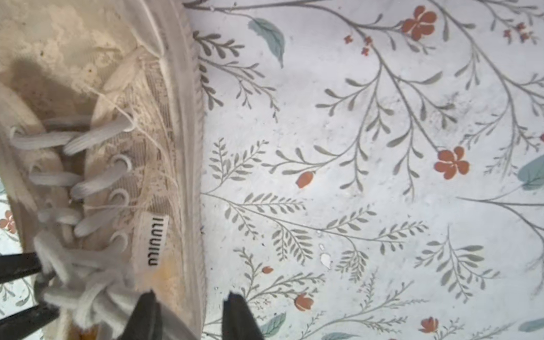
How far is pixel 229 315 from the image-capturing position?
9.0 cm

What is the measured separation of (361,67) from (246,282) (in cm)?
13.9

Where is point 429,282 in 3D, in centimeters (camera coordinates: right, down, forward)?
(9.2, 6.2, 25.5)

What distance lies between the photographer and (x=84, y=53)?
0.409ft

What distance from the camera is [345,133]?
20.5 centimetres

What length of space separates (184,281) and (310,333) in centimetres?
12.1

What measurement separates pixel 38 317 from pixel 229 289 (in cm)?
13.3

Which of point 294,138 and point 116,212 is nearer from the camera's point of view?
point 116,212

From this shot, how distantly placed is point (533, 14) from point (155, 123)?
193 millimetres

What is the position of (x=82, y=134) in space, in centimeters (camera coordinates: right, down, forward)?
(-7.5, -1.3, 12.4)

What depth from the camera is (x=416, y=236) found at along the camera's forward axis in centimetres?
23.9

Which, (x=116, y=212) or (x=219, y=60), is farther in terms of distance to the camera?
(x=219, y=60)

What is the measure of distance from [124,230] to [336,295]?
15.7 centimetres

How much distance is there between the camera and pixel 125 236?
0.135 metres

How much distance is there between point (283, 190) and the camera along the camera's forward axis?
21.3cm

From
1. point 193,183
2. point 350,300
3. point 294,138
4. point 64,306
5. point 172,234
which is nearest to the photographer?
point 64,306

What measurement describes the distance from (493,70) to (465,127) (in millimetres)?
30

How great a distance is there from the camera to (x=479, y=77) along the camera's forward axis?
206mm

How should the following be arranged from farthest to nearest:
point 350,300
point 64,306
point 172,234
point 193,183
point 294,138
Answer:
point 350,300
point 294,138
point 193,183
point 172,234
point 64,306

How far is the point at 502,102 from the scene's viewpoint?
214 mm

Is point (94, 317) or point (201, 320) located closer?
point (94, 317)

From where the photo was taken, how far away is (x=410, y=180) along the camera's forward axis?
22.4 cm

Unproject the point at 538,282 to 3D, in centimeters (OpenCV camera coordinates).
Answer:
(15.6, 6.0, 26.7)
